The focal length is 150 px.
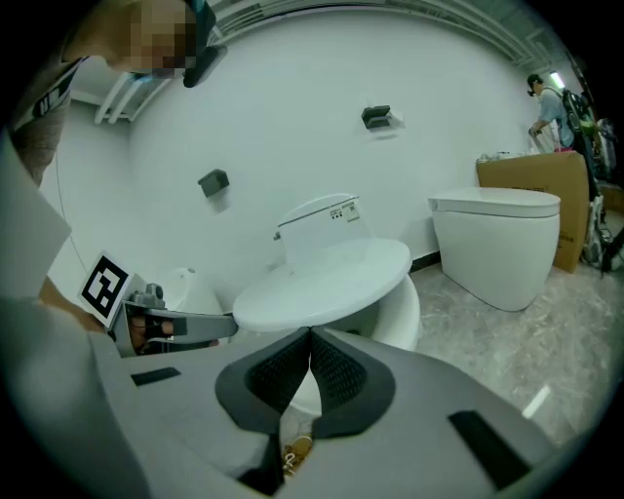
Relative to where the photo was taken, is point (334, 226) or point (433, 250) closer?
point (334, 226)

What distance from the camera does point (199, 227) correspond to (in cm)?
97.9

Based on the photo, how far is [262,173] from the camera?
0.858 meters

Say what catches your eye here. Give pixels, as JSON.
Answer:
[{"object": "cardboard box", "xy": [531, 190]}, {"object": "lid", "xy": [327, 274]}]

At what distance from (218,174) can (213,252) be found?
1.909 ft

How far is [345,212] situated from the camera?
56.4 cm

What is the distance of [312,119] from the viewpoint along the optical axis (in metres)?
0.749

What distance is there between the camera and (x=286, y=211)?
910 mm

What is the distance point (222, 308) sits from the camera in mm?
1146

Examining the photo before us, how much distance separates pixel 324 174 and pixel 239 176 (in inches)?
22.27

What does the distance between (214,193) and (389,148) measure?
1165mm

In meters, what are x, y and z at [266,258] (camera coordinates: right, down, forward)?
(-0.320, 0.061, 0.996)

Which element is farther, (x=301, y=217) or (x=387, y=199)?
(x=387, y=199)

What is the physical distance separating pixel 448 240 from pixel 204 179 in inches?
60.01

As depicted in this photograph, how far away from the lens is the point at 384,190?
83.1cm

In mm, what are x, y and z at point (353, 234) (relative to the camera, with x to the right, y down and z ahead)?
(161, -62, 566)

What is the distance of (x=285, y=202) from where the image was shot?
2.936 ft

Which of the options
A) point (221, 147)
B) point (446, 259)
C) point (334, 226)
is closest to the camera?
point (334, 226)
